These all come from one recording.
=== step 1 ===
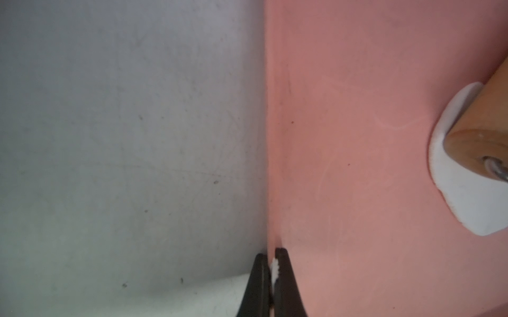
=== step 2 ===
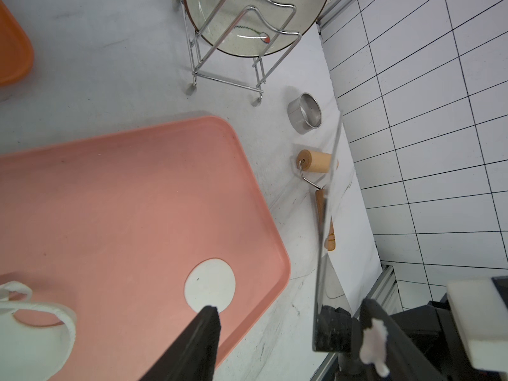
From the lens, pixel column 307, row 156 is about forty centimetres away.
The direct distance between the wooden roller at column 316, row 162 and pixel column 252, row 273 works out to twenty-three centimetres.
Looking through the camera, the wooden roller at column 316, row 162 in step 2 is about forty-one centimetres away.
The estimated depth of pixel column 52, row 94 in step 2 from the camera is twenty-two centimetres.
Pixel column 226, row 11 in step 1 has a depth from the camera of seven centimetres.
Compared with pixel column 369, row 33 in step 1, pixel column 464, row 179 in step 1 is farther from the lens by four centimetres.
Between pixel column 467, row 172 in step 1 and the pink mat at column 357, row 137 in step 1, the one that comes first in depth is the pink mat at column 357, row 137 in step 1.
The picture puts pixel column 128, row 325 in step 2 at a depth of twenty-three centimetres.
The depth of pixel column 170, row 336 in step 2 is twenty-five centimetres.
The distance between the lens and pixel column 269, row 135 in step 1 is eight centimetres.
